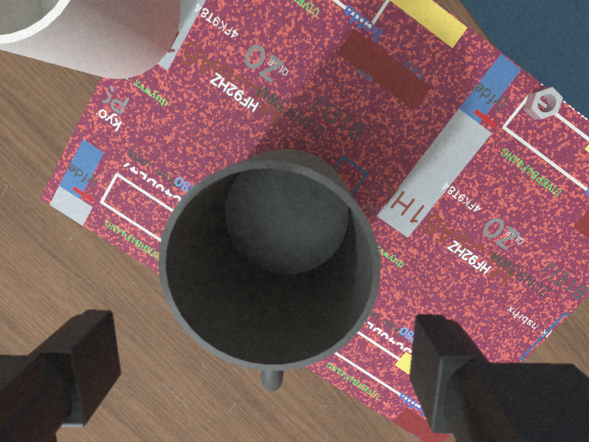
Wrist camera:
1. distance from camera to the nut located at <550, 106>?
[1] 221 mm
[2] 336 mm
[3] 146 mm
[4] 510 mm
1
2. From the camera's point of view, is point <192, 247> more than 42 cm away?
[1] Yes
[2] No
2
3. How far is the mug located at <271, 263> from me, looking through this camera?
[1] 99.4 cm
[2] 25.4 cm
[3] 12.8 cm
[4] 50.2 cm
2
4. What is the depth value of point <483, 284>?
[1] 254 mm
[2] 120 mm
1
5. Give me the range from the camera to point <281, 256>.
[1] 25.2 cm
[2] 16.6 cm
1
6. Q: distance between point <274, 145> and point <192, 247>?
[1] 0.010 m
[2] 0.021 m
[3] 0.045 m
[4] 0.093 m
4
